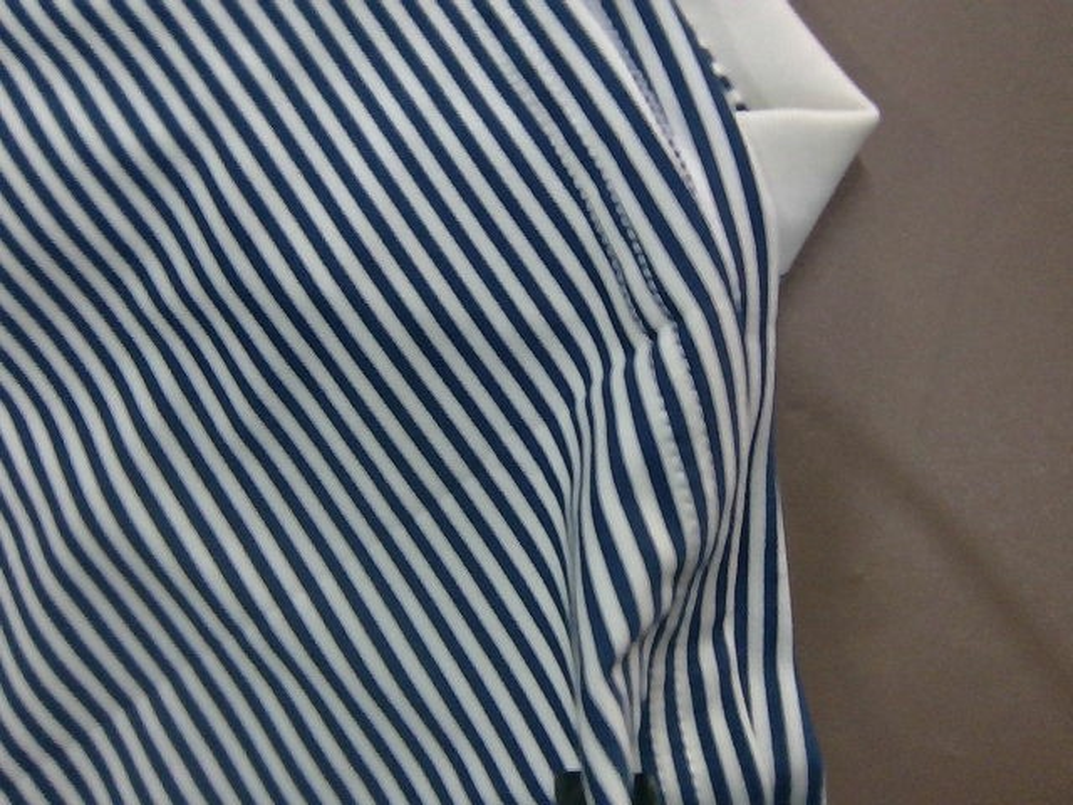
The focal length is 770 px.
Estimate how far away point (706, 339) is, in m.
0.146
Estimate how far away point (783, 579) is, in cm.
15.1
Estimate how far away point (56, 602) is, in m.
0.164
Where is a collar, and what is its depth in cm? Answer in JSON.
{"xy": [788, 84], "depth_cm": 15.5}
